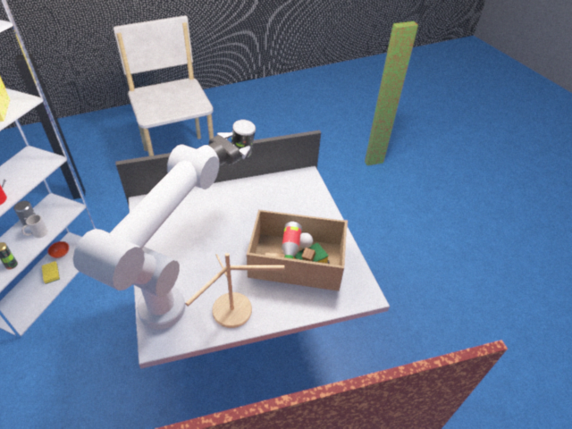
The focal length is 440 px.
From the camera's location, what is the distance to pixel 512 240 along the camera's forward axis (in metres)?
2.54

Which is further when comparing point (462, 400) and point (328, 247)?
point (328, 247)

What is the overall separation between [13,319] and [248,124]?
5.107ft

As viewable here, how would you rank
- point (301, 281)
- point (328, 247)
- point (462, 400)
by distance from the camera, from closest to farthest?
1. point (462, 400)
2. point (301, 281)
3. point (328, 247)

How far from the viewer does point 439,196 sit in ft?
9.12

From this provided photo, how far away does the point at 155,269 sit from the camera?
1.14 m

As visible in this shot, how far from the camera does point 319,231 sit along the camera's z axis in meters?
1.51

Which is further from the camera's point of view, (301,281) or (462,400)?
(301,281)

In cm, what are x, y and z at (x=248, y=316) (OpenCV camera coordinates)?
(-11.3, 30.8, 132.1)

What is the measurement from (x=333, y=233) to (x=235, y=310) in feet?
1.41

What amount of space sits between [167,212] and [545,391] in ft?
5.87

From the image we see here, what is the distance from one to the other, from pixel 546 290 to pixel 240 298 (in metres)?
1.75

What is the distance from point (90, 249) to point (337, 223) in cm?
79.6

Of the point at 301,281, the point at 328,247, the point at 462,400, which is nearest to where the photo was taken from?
the point at 462,400

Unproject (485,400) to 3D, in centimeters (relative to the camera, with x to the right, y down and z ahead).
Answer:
(83.4, 78.1, 190.0)

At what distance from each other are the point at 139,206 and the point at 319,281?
1.977 ft

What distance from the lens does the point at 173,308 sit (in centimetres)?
130.2

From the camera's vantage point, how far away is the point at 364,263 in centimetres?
149.9

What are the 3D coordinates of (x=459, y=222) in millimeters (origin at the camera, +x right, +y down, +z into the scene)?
(1006, 49, 2625)

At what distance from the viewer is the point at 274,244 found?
1537 millimetres

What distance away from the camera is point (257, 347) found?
2017 mm

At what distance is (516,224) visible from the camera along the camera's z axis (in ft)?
8.63
